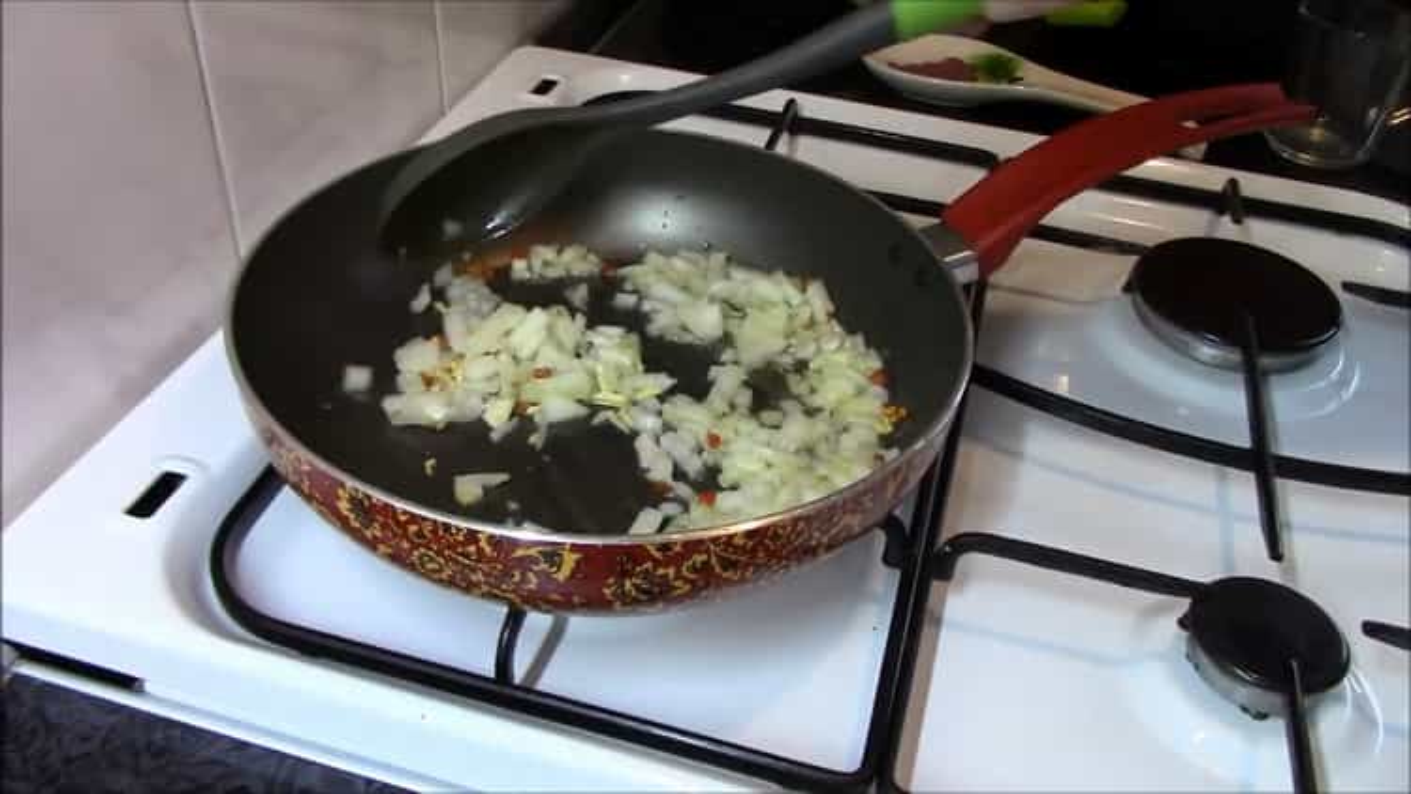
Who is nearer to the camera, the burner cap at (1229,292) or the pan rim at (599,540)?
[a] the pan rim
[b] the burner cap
[a]
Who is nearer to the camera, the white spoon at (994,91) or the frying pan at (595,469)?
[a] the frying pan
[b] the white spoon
[a]
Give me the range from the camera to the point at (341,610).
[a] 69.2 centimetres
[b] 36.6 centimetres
[a]
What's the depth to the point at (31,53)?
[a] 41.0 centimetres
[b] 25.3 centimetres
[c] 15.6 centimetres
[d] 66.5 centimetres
[d]
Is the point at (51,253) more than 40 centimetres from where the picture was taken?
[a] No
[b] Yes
[b]
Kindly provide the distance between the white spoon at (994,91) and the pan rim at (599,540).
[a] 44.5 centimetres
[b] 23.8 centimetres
[a]
